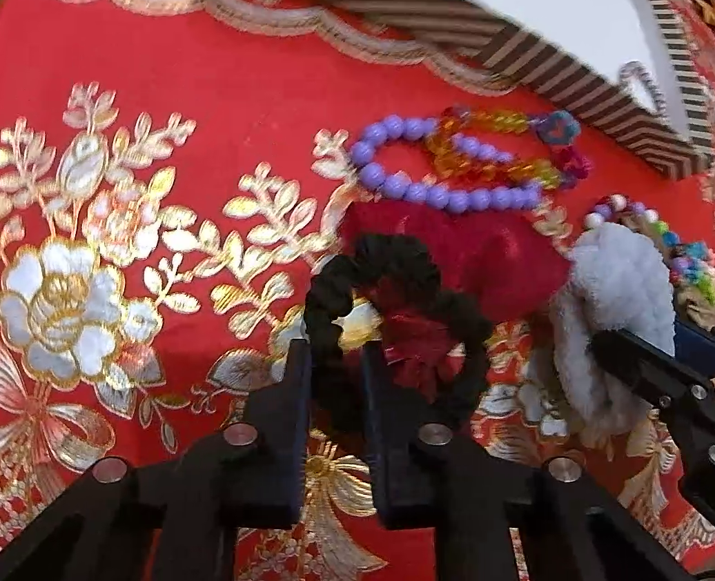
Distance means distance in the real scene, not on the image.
What distance is there between pixel (189, 208) and pixel (102, 47)?
Answer: The distance is about 85 mm.
Is pixel (60, 513) more than 40 mm from where the picture was taken? Write 1 for yes and 0 for no.
Answer: 1
How much distance separates the camera from pixel (41, 28)?
Answer: Roughly 119 mm from the viewpoint.
i need the depth for pixel (189, 208)
Answer: Somewhere near 139 mm.
What depth does the camera see pixel (56, 232) at?
Answer: The camera is 123 mm from pixel (56, 232).
Tell me how far it is between pixel (56, 232) and pixel (35, 469).
Answer: 88 mm or so.
Which is closer to the camera if you compare pixel (35, 469) and pixel (102, 47)?
Answer: Pixel (35, 469) is nearer.
